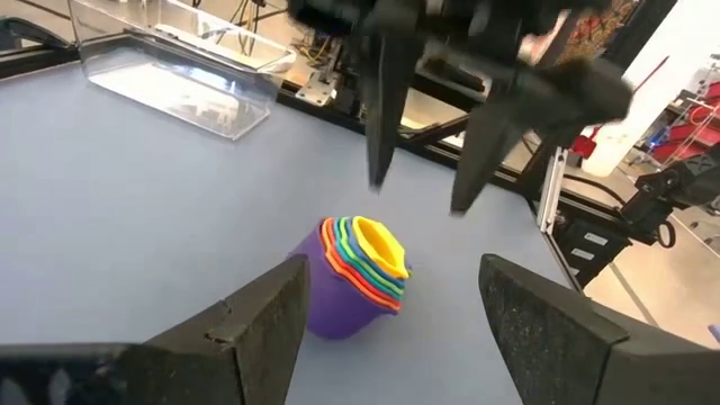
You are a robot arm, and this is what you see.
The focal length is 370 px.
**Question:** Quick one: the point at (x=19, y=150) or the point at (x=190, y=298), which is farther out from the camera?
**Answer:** The point at (x=19, y=150)

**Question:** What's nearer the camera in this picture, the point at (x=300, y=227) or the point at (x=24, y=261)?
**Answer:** The point at (x=24, y=261)

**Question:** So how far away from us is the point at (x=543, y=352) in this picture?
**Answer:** 75 mm

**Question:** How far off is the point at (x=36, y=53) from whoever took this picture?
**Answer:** 443 mm

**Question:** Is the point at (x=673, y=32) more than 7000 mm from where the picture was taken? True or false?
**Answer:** False

